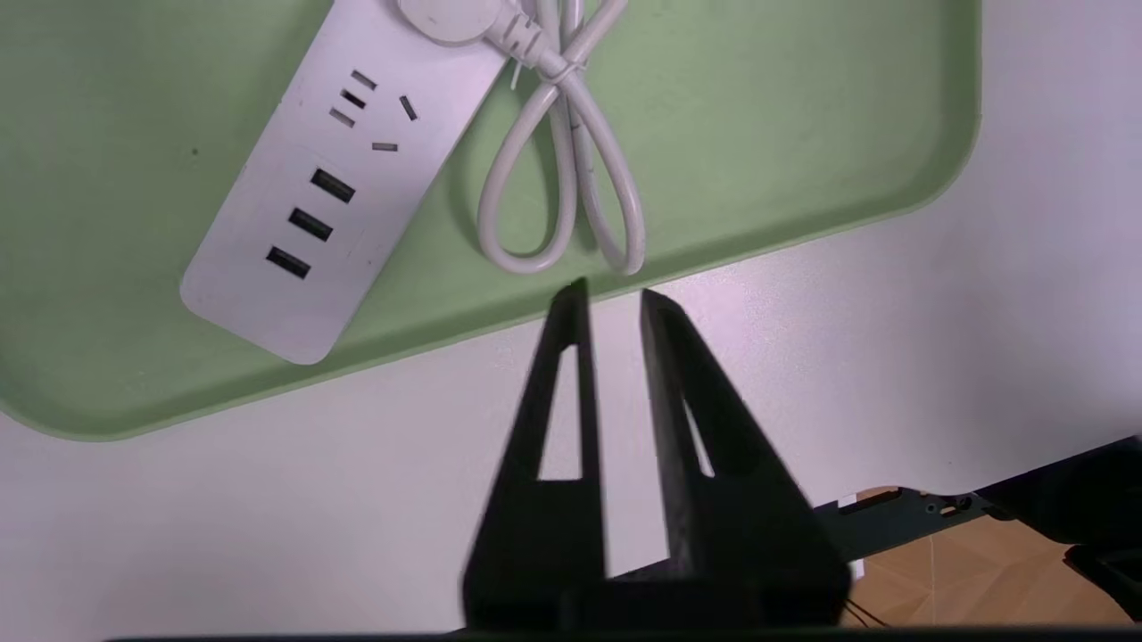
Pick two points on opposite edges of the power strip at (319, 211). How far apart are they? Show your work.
Real size ~ 11.3 cm
Opposite edges: (248, 340), (419, 33)
Size in the image = sqrt((419 - 248)**2 + (340 - 33)**2) = 351 px
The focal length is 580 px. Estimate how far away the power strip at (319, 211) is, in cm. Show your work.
Depth = focal length * real size / size in the image = 580 * 11.3 / 351 = 18.7 cm
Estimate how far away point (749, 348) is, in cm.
25.7
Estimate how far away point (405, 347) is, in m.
0.222
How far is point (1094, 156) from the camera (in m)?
0.264
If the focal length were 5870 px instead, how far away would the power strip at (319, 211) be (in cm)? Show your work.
Depth = focal length * real size / size in the image = 5870 * 11.3 / 351 = 189.0 cm
